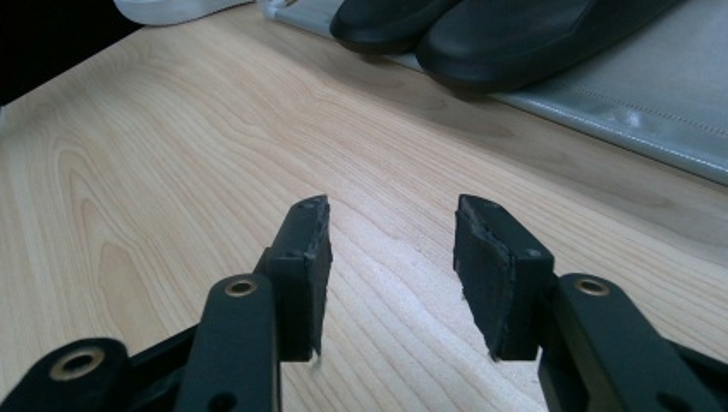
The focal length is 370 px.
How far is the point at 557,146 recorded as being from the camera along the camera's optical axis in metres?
0.207

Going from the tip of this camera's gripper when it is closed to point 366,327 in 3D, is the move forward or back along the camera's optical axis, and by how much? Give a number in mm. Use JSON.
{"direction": "forward", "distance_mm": 58}

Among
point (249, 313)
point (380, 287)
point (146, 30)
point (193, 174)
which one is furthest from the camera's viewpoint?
point (146, 30)

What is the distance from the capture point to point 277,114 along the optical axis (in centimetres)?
28.8

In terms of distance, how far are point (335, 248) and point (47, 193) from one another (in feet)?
0.847

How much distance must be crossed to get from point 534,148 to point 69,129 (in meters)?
0.402

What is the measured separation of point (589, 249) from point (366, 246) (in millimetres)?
105

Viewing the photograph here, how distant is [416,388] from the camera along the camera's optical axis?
15.1 cm

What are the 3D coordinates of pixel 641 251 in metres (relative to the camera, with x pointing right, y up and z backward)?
(0.122, -0.020, -0.162)

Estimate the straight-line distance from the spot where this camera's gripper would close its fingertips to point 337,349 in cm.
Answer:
8.3

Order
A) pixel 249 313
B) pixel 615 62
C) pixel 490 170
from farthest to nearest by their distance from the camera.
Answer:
1. pixel 615 62
2. pixel 490 170
3. pixel 249 313

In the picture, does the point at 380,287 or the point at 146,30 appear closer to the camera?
the point at 380,287

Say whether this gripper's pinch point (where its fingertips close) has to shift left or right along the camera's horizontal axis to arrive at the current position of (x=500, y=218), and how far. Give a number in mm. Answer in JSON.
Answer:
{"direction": "right", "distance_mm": 23}

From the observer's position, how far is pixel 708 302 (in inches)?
5.69

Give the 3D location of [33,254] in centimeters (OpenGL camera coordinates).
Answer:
(-22.7, -3.4, -25.5)

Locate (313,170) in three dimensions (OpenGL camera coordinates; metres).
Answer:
(-0.032, 0.022, -0.240)

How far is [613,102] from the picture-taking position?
20.9 cm

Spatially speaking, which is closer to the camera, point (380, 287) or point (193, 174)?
point (380, 287)

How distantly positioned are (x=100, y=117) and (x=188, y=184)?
0.168 m

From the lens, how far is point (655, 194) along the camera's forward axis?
0.177 m

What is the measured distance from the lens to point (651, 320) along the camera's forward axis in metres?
0.145

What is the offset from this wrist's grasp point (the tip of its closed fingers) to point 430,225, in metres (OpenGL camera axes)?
(0.026, -0.004, -0.083)

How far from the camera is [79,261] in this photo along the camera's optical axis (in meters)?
0.240

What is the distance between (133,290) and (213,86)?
198 mm

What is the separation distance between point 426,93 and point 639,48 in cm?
13.4

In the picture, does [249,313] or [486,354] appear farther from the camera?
[486,354]

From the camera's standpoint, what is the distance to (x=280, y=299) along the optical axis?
0.073m
